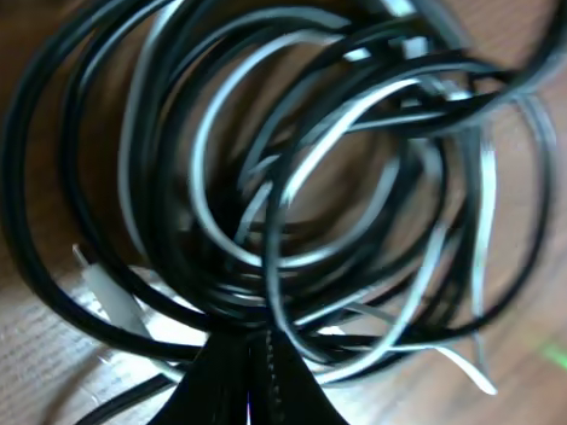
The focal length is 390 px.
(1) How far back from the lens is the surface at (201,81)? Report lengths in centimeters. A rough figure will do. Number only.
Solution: 10
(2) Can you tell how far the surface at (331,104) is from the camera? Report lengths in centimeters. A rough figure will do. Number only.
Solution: 10
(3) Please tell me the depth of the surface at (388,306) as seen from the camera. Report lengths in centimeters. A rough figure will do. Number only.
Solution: 15
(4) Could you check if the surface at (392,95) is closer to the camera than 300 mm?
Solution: yes
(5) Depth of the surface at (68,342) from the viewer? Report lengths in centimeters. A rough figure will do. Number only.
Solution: 10
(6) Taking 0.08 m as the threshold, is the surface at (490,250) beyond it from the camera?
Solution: yes
